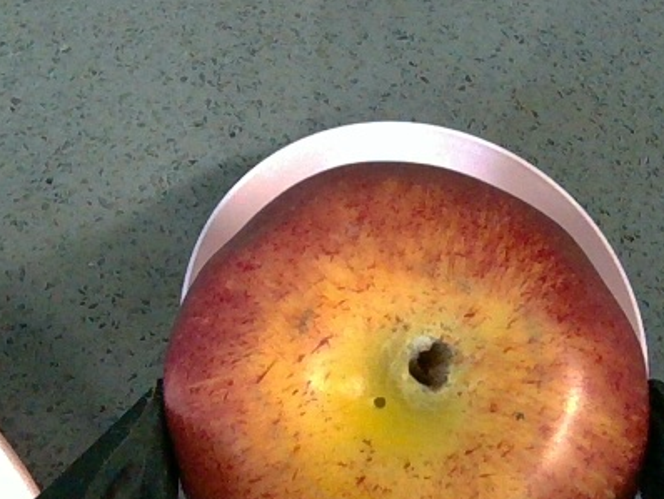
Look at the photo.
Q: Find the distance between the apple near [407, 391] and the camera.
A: Somewhere near 3.2 inches.
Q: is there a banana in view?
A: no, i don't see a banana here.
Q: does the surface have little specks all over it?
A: yes, it's speckled
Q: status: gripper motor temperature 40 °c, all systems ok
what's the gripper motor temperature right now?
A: the gripper motor is at 40 °c.
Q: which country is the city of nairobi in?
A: nairobi is in kenya.
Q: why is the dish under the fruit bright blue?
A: it's not blue, the dish is a pale whitish pink.
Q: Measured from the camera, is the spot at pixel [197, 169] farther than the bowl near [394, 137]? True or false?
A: true
